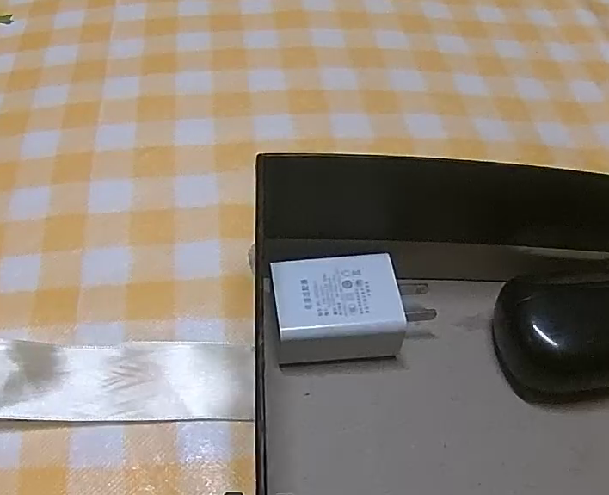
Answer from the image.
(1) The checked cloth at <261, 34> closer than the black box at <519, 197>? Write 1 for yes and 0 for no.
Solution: 0
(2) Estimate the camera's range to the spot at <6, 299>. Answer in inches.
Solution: Roughly 10.0in.
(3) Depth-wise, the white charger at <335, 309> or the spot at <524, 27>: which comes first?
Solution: The white charger at <335, 309>.
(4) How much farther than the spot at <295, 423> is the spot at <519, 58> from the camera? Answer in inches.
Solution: Roughly 6.2in.
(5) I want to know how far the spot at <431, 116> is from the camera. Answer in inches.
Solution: Roughly 13.5in.
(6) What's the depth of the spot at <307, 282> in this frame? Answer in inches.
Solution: Roughly 9.4in.
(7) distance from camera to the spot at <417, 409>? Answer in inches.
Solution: Roughly 9.3in.
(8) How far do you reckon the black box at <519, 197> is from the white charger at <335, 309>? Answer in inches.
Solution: Roughly 3.3in.
